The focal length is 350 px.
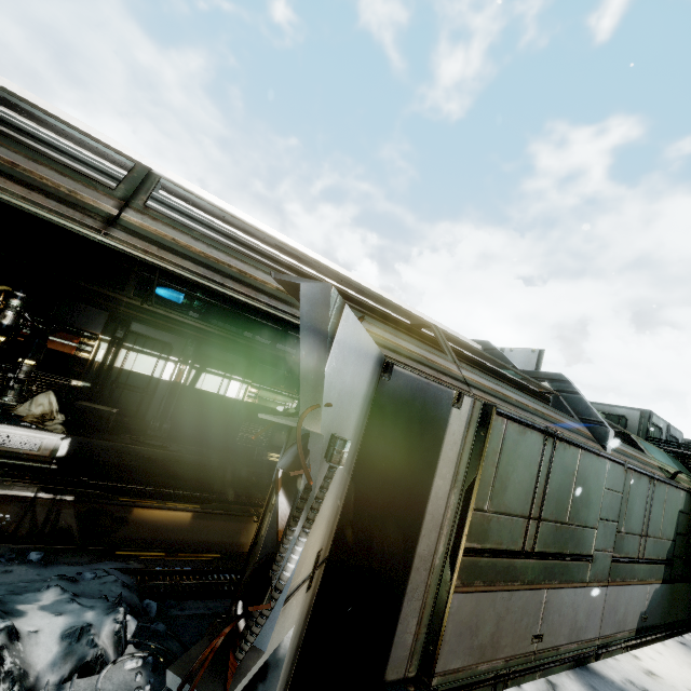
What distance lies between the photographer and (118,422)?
8.89 metres

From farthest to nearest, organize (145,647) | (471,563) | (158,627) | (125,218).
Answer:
(471,563)
(158,627)
(145,647)
(125,218)

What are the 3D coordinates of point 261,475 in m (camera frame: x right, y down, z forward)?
(-2.17, 3.37, 8.96)

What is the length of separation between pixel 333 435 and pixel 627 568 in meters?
6.54

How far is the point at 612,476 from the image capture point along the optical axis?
5137 mm

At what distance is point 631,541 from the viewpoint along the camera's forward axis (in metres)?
5.56

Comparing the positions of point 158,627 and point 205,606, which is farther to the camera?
point 205,606

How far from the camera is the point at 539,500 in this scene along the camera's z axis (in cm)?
407

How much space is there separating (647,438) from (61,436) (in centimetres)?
1580

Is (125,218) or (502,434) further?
(502,434)

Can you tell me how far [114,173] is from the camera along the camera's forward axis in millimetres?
3164

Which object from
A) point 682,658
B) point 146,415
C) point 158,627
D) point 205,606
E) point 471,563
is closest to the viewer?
point 158,627

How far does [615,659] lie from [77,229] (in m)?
8.48

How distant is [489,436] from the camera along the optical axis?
354 cm

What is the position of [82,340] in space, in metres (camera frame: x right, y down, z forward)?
(-6.50, -0.12, 8.54)

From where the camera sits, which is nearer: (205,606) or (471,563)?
(471,563)

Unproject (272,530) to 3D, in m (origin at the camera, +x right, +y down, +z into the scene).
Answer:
(-0.56, 1.42, 2.65)

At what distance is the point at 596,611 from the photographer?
496 centimetres

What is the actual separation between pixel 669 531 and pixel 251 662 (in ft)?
27.6

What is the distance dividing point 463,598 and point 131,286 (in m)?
8.28

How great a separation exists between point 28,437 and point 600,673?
396 inches

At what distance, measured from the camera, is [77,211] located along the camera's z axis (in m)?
2.04

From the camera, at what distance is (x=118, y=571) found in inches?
160
